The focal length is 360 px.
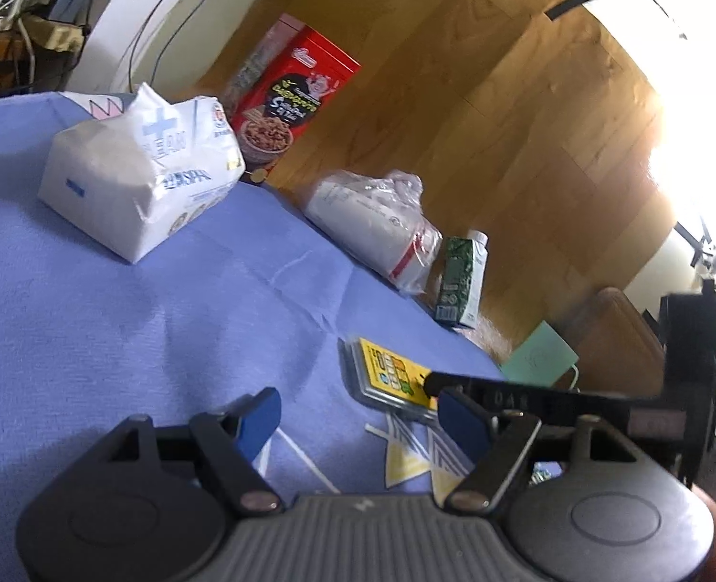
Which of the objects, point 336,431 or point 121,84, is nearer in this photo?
point 336,431

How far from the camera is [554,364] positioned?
44.0cm

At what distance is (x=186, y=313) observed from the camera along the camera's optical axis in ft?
0.55

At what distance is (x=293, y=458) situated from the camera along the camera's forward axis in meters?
0.14

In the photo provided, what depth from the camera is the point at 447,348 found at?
388mm

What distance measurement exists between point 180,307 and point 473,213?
1.427 ft

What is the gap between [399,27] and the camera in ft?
1.31

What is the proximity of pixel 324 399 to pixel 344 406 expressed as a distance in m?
0.01

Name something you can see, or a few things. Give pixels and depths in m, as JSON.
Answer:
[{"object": "white soft tissue pack", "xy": [141, 175], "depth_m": 0.146}, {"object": "blue cloth", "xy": [117, 318], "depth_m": 0.134}]

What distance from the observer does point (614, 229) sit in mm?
464

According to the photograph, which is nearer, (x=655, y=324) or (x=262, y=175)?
(x=262, y=175)

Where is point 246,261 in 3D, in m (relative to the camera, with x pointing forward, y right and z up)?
(0.246, -0.080, 0.021)

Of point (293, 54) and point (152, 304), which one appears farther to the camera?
point (293, 54)

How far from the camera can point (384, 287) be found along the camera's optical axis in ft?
1.34

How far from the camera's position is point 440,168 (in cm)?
47.7

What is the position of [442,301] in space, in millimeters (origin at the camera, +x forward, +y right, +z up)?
(463, 112, -13)

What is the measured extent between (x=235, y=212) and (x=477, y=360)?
0.33 metres

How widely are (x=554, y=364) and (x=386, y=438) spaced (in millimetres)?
359
